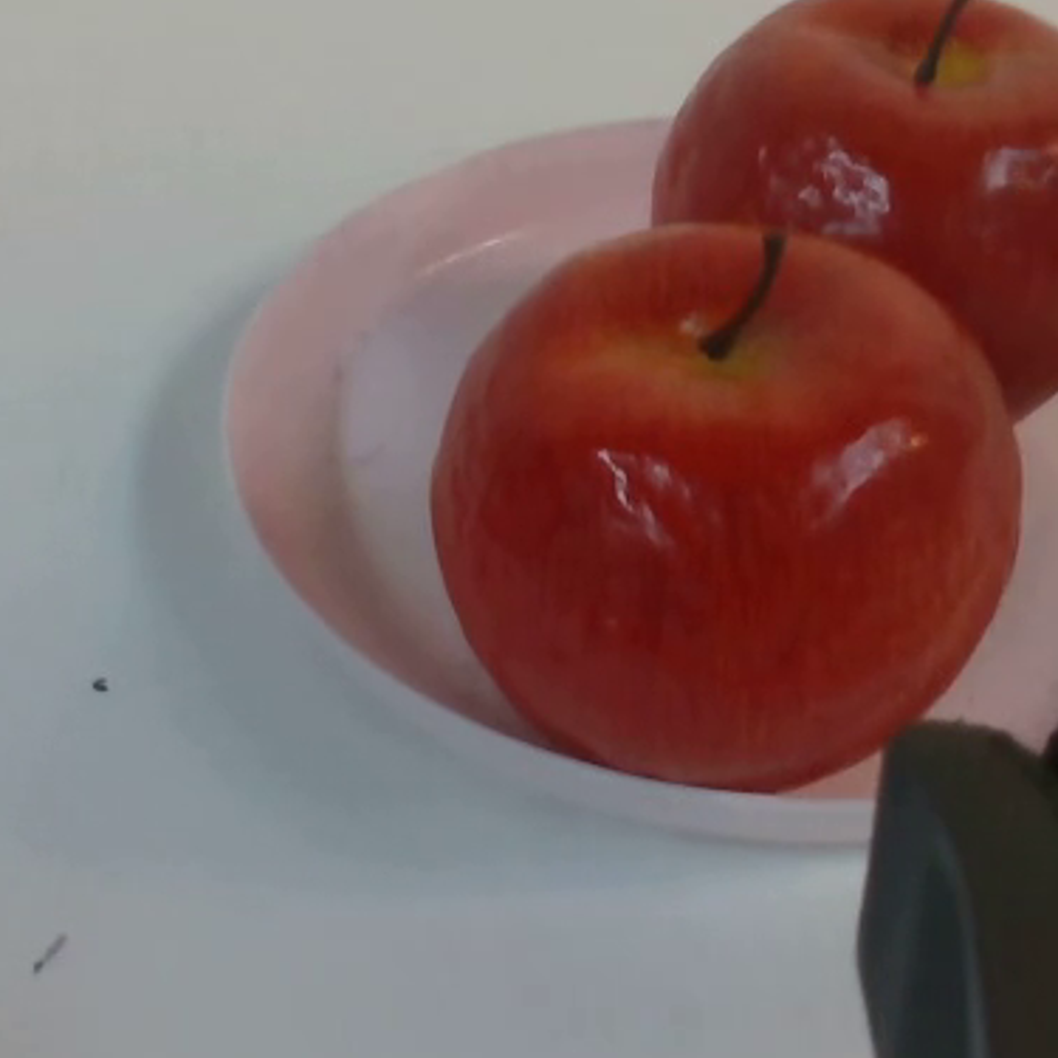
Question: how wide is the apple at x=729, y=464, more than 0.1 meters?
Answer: no

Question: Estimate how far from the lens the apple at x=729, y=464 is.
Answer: 0.213 meters

